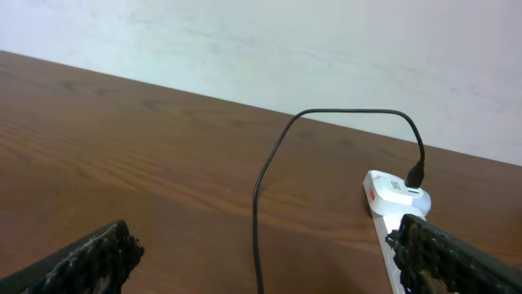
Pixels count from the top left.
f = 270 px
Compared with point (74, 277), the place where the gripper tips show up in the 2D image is higher.
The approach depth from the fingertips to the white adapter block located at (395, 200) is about 19.3 cm.
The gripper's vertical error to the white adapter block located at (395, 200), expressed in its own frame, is 12.2 cm down.
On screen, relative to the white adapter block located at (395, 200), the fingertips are lower.
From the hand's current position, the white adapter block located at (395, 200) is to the right.
